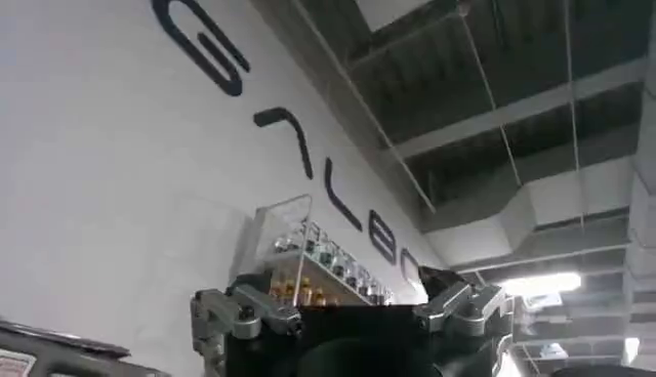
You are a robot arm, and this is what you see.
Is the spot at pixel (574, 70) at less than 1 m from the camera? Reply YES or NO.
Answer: NO.
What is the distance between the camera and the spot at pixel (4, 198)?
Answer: About 0.87 m.
